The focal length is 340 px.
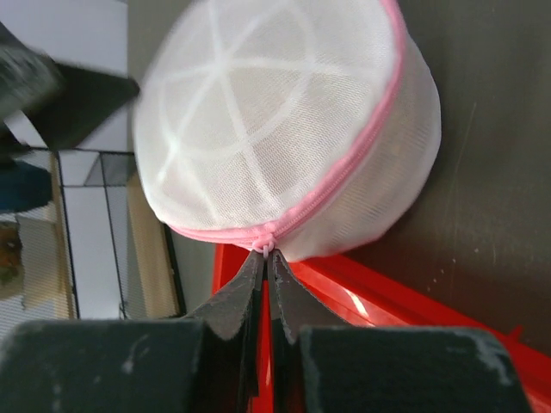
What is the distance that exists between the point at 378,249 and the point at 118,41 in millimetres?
763

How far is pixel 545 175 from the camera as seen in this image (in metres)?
0.183

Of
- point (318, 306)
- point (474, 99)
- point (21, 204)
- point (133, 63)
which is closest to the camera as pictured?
point (318, 306)

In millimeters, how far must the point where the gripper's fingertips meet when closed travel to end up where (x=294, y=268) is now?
83

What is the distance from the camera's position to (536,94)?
0.184 m

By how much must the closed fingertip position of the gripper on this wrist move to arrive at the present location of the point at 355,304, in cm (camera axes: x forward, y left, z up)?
(4.3, -5.0, -3.4)

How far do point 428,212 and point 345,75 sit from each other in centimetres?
13.9

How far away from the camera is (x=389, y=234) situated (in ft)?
0.851

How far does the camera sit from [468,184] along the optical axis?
0.700 ft

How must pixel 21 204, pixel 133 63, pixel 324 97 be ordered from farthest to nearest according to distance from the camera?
1. pixel 133 63
2. pixel 21 204
3. pixel 324 97

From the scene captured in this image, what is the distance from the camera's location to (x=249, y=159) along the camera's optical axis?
14.3 cm

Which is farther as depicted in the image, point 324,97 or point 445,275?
point 445,275

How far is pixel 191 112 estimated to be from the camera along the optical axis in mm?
162

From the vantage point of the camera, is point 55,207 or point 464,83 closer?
point 464,83

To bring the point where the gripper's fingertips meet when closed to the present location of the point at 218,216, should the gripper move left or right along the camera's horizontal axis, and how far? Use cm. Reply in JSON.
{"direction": "left", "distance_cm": 2.1}

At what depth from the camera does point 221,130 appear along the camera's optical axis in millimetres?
151

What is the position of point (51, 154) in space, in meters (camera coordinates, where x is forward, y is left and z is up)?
(0.514, 0.345, 0.085)

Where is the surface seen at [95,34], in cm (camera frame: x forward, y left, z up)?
(71.8, 38.6, 37.6)

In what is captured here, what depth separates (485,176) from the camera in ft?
0.675

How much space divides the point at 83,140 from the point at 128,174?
0.478 m

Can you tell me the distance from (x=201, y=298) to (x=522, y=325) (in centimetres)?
41.4

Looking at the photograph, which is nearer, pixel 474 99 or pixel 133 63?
pixel 474 99

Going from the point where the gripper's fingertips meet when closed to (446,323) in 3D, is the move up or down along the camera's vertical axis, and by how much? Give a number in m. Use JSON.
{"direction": "down", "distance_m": 0.044}

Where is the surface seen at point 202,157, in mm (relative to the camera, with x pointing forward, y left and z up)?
(153, 33, 24)

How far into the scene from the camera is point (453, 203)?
8.72 inches

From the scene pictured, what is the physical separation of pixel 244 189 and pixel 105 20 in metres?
0.792

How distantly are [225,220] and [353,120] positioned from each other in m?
0.066
